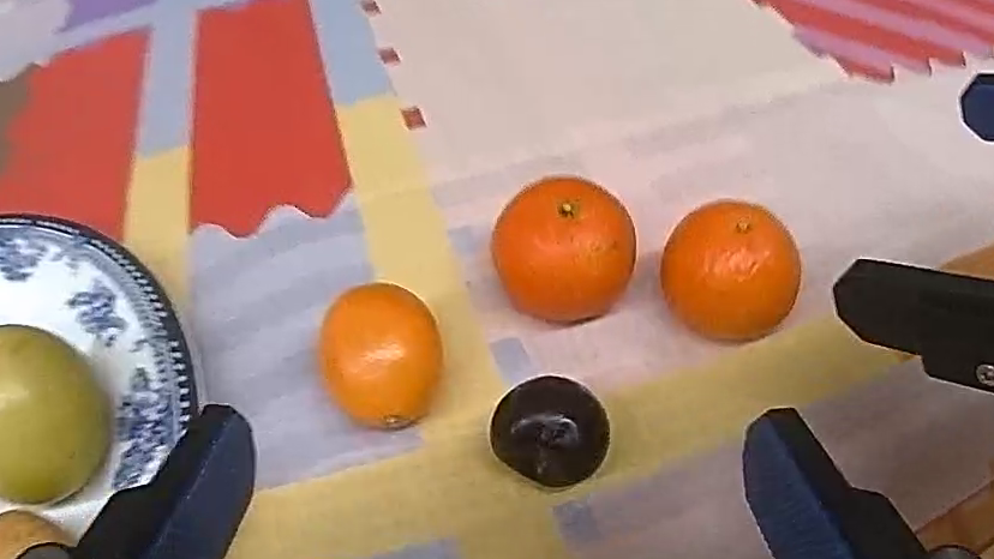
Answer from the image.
Prompt: Taking the green apple near (24, 414) as reference, does the dark plum near (550, 432) lie to the right or left of it in the picture?
Response: right

Prompt: With respect to the image's vertical axis, is the blue-and-white plate near (124, 300) displaced down or up from the green apple near (24, 414)?
Response: up

Prompt: On the screen, to get to the blue-and-white plate near (124, 300), which vertical direction does the dark plum near (550, 432) need to take?
Response: up

Prompt: Is the dark plum near (550, 432) narrow enough for gripper fingers that max out at 4.1 cm? Answer yes or no.
Response: yes

Prompt: Which side of the image would the dark plum near (550, 432) move toward on its way to the blue-and-white plate near (124, 300), the left or the right?
Response: left

